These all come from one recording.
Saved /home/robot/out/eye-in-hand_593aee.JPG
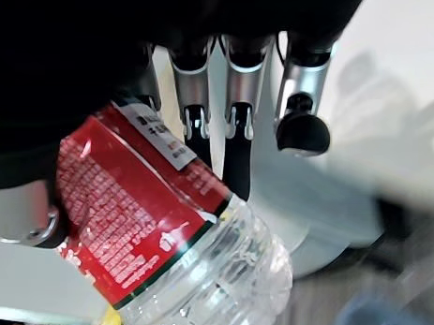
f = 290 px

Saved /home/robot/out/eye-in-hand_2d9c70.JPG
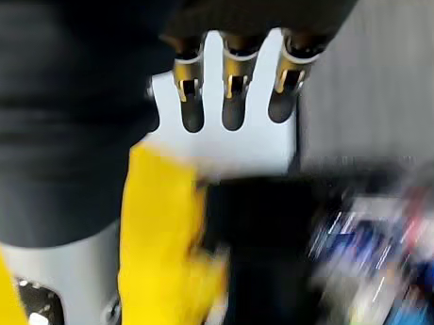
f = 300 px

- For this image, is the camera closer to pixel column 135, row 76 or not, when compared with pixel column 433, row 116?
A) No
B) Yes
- B
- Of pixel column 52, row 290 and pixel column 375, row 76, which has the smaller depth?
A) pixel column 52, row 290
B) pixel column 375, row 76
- A
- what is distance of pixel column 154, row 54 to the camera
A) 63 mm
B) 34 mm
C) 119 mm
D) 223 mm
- A
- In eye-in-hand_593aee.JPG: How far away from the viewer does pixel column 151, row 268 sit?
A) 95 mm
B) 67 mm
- A
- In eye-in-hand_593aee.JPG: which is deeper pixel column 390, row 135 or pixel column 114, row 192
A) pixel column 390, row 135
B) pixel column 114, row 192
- A
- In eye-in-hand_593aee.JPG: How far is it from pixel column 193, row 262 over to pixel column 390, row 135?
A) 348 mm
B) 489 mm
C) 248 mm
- C
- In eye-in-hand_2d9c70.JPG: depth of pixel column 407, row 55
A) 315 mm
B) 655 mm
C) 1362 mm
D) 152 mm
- B
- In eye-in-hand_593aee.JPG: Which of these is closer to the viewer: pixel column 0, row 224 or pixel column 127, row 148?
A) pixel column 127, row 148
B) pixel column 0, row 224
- B
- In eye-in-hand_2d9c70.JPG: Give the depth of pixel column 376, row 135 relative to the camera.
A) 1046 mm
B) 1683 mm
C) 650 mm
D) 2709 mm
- C
